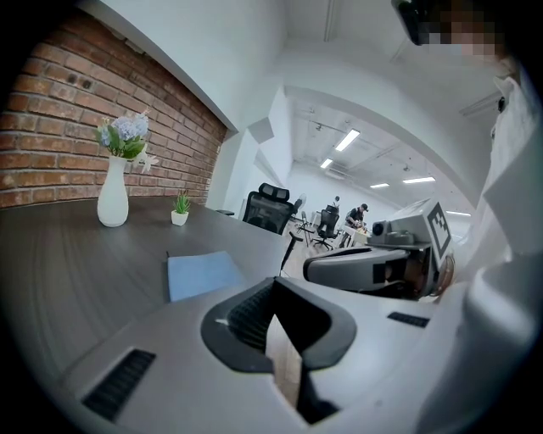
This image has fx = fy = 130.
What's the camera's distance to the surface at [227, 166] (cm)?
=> That's 108 cm.
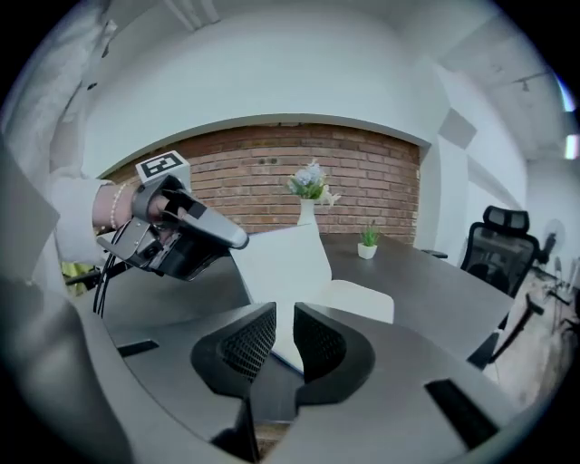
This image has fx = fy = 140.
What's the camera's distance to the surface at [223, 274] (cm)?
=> That's 36 cm.
